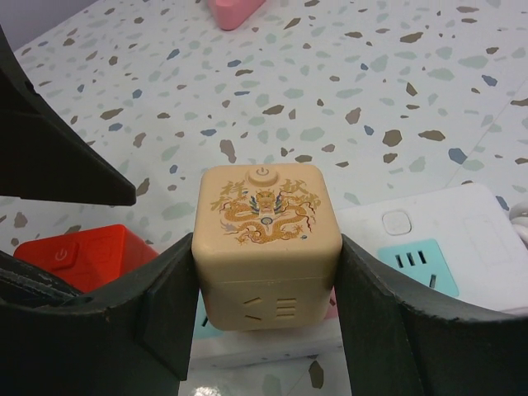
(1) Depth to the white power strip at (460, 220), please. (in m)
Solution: 0.185 metres
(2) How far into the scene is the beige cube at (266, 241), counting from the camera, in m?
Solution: 0.116 metres
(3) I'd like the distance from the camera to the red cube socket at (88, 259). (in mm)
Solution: 147 millimetres
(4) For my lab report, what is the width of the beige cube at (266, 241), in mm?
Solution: 53 millimetres
